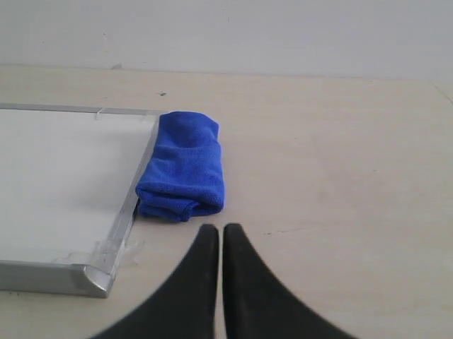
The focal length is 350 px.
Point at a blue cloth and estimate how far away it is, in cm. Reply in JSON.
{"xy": [180, 187], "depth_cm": 35.4}
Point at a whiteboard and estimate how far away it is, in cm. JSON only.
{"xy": [73, 166], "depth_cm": 42.2}
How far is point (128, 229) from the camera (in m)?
0.34
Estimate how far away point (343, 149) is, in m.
0.47
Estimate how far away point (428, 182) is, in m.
0.42
